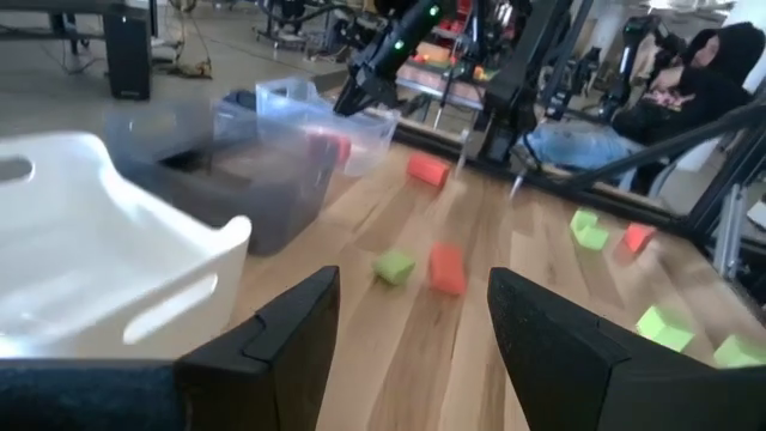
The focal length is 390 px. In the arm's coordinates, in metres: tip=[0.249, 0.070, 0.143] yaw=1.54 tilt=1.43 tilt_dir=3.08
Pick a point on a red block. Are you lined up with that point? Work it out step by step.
Red block: pixel (445, 261)
Going straight down, the gripper lands: below the image
Error right in the image: about 0.086 m
Error up in the image: about 0.250 m
Image right, in the arm's axes = (cos(yaw), sin(yaw)) = (cos(1.54), sin(1.54)) = (0.031, 1.000)
Image up, in the arm's axes = (-sin(yaw), cos(yaw)) = (-1.000, 0.031)
Move = error right * image right + error up * image up = 0.086 * (0.031, 1.000) + 0.250 * (-1.000, 0.031) = (-0.247, 0.094) m
New position = tip + move = (0.249, 0.070) + (-0.247, 0.094) = (0.002, 0.164) m
Distance to move = sqrt((-0.247)^2 + 0.094^2) = 0.264 m
Lined up (within 0.02 m)? 0.264 >= 0.02, so no
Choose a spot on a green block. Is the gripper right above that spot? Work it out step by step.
Green block: pixel (395, 263)
Going straight down, the gripper lands: below the image
Error right in the image: about 0.031 m
Error up in the image: about 0.223 m
Image right, in the arm's axes = (cos(yaw), sin(yaw)) = (cos(1.54), sin(1.54)) = (0.031, 1.000)
Image up, in the arm's axes = (-sin(yaw), cos(yaw)) = (-1.000, 0.031)
Move = error right * image right + error up * image up = 0.031 * (0.031, 1.000) + 0.223 * (-1.000, 0.031) = (-0.222, 0.038) m
New position = tip + move = (0.249, 0.070) + (-0.222, 0.038) = (0.027, 0.108) m
Distance to move = sqrt((-0.222)^2 + 0.038^2) = 0.225 m
Lined up (within 0.02 m)? 0.225 >= 0.02, so no
